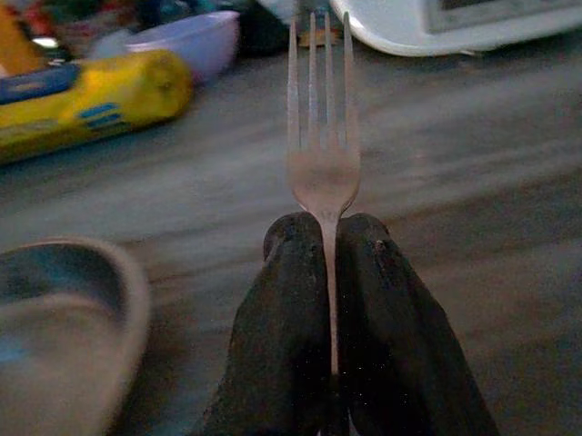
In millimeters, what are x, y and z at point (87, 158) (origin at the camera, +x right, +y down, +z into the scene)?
(-162, -43, 294)

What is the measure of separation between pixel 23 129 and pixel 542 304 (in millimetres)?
364

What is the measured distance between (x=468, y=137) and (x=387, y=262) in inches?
6.25

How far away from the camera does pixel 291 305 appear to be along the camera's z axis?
0.207 ft

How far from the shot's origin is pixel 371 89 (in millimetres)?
282

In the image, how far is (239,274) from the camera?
0.153m

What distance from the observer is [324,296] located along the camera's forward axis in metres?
0.066

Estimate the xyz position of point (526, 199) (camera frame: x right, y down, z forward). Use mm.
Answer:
(98, -5, 152)

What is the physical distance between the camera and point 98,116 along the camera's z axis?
0.998 ft

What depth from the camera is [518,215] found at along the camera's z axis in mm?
146

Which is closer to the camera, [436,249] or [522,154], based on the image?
[436,249]

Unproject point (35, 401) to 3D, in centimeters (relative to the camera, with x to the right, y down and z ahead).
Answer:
(-8.7, 6.4, 12.5)

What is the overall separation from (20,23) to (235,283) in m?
0.488

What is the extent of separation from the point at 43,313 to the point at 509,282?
18.2cm

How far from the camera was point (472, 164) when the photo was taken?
17.9 cm

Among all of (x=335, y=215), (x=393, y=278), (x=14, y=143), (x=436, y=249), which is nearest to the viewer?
(x=393, y=278)

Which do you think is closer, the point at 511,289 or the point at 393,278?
the point at 393,278

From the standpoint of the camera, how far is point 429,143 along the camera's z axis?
0.668 ft

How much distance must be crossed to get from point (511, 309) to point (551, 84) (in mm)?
184

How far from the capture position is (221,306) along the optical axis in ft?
0.460

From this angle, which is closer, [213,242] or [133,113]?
[213,242]

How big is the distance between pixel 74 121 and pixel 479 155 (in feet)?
0.990

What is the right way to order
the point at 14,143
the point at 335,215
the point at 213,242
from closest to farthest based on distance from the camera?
the point at 335,215, the point at 213,242, the point at 14,143
